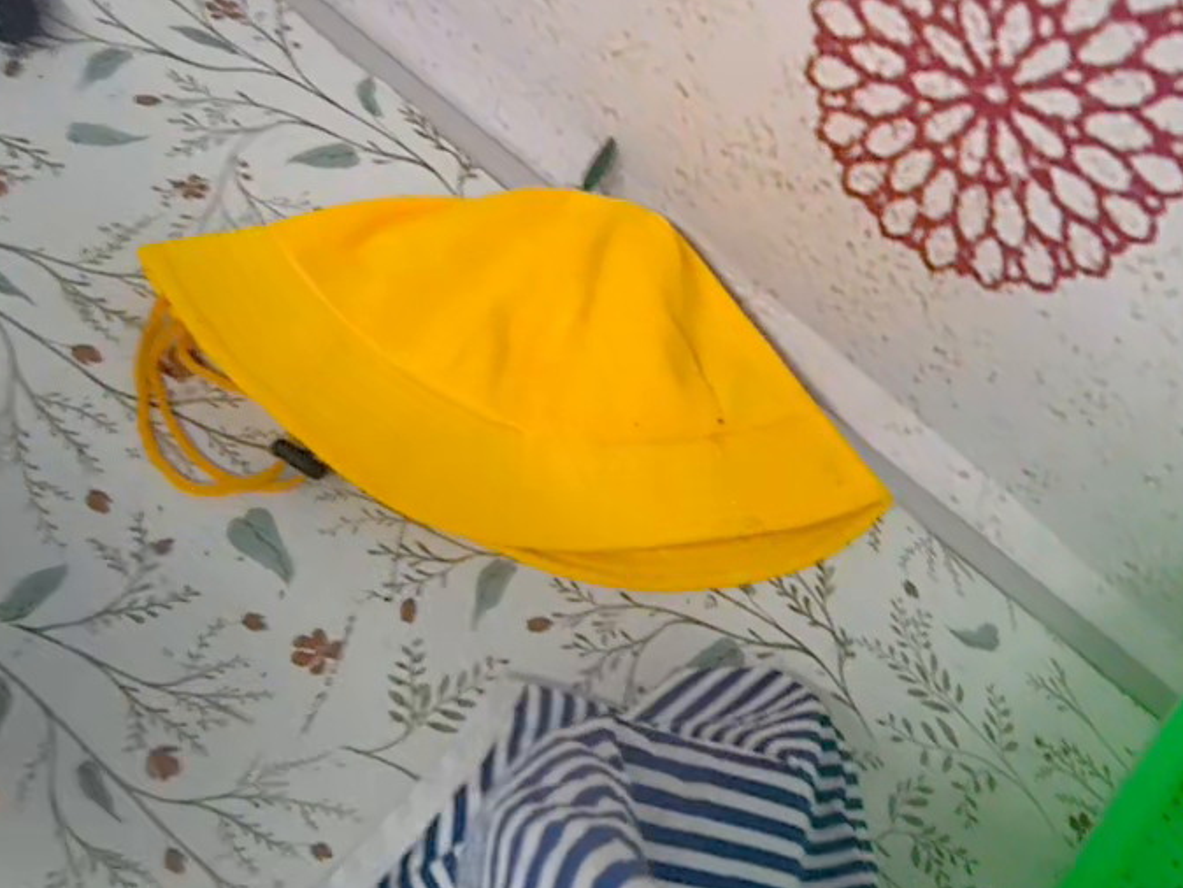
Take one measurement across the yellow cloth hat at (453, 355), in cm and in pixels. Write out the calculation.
Physical span: about 30.1 cm
Edge pixels: (156, 286), (849, 448)
Span in pixels = sqrt((849 - 156)^2 + (448 - 286)^2) = 712 px
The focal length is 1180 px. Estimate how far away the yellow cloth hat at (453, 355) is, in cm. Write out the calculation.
Depth = focal length * physical span / span in pixels = 1180 * 30.1 / 712 = 49.9 cm
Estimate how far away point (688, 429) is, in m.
0.529
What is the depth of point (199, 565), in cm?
43.3
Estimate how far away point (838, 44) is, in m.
0.506
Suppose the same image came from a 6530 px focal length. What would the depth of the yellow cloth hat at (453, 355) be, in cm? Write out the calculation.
Depth = focal length * physical span / span in pixels = 6530 * 30.1 / 712 = 276.1 cm
